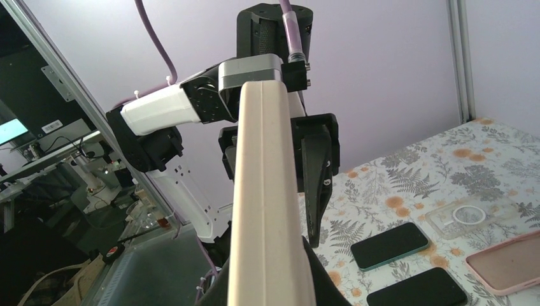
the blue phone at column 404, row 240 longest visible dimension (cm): 14.8
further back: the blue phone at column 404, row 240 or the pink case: blue phone
